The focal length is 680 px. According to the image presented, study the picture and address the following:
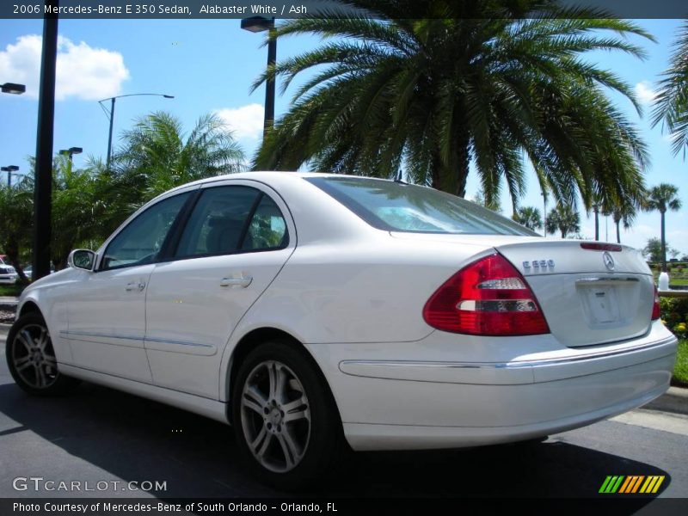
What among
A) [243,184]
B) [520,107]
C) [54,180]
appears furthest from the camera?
[54,180]

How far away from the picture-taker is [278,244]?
3.40 meters

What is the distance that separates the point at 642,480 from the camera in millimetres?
3504

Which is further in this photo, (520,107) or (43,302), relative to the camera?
(520,107)

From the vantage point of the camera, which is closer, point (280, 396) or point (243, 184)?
point (280, 396)

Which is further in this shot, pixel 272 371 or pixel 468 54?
pixel 468 54

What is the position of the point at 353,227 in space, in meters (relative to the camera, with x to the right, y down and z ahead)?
(0.04, -0.14, 3.16)

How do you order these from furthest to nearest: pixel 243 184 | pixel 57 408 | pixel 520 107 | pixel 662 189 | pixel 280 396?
pixel 662 189 > pixel 520 107 > pixel 57 408 > pixel 243 184 > pixel 280 396

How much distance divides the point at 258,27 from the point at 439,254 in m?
8.28

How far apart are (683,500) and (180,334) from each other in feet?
8.74

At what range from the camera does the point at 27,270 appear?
141 ft

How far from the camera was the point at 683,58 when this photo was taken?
30.3 ft

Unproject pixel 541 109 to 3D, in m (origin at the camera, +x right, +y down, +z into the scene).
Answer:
(2.88, -2.17, 9.91)

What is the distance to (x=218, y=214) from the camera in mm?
3932

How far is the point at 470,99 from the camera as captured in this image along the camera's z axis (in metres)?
9.38

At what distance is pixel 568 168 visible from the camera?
9914mm

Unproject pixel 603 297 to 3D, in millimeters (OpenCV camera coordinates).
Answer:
(1186, 183, 3105)

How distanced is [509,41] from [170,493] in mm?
8356

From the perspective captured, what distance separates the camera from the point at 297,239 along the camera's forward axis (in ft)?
10.9

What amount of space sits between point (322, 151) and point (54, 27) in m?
4.44

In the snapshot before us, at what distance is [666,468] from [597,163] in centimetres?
688

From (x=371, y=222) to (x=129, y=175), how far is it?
13.0m

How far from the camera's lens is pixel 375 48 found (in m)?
10.4
